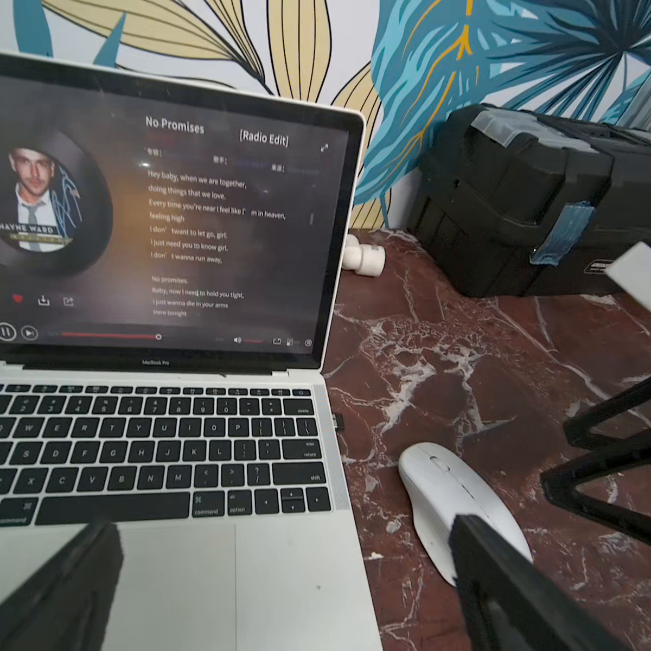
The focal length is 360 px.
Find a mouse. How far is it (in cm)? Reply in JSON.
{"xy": [445, 486], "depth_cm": 26.9}
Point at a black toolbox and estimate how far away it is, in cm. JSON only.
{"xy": [510, 166], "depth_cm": 41.0}
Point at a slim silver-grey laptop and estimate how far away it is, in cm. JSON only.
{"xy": [134, 209], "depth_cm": 26.1}
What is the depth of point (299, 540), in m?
0.24
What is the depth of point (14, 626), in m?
0.06
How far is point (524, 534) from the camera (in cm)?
28.5
